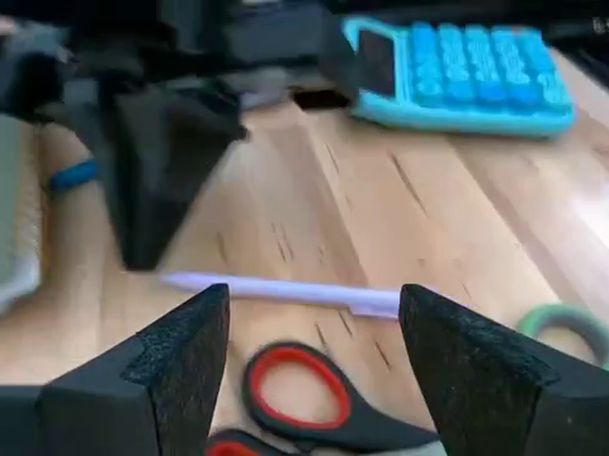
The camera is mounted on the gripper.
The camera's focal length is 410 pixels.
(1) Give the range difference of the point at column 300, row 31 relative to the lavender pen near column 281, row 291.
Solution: -3.0 inches
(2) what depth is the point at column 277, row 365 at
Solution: 7.1 inches
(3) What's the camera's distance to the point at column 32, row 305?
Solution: 7.8 inches
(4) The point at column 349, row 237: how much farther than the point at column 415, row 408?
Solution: 2.2 inches
